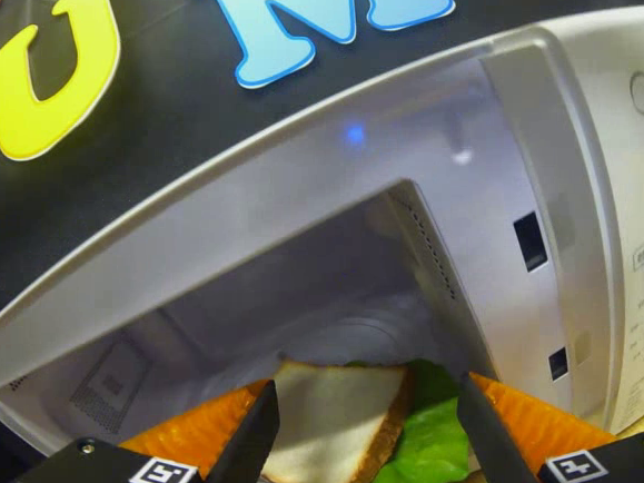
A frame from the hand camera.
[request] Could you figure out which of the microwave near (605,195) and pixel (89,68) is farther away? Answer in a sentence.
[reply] From the camera's viewpoint, the farther of the microwave near (605,195) and pixel (89,68) is pixel (89,68).
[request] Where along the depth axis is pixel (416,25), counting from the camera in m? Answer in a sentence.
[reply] From the viewpoint of this photo, pixel (416,25) is 0.392m away.
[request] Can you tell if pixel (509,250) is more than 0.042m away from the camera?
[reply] yes
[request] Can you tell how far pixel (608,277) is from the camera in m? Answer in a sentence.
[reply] From the viewpoint of this photo, pixel (608,277) is 0.080m away.
